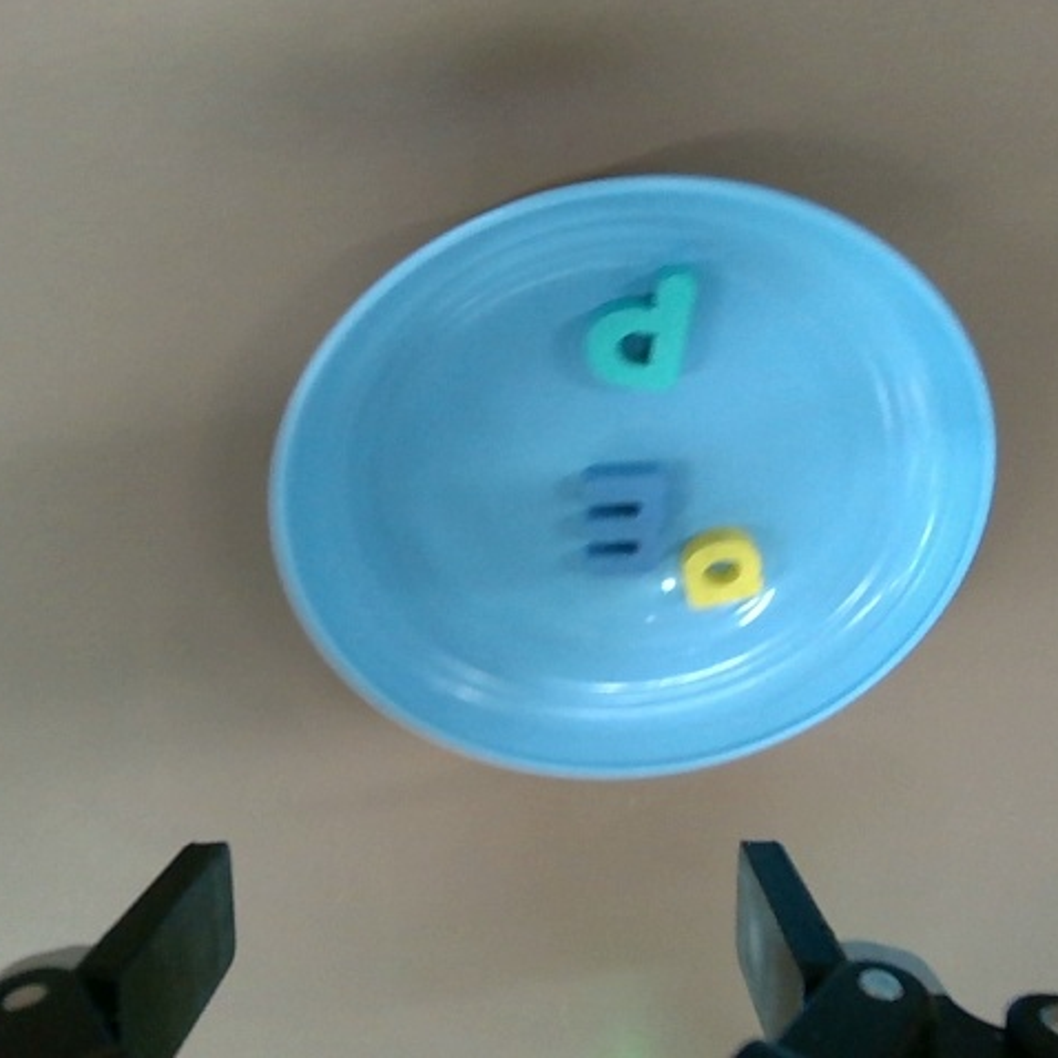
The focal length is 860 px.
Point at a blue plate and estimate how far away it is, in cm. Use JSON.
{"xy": [824, 426], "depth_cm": 24.1}
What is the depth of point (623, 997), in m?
0.424
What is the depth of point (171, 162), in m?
0.203
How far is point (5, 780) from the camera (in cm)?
32.2
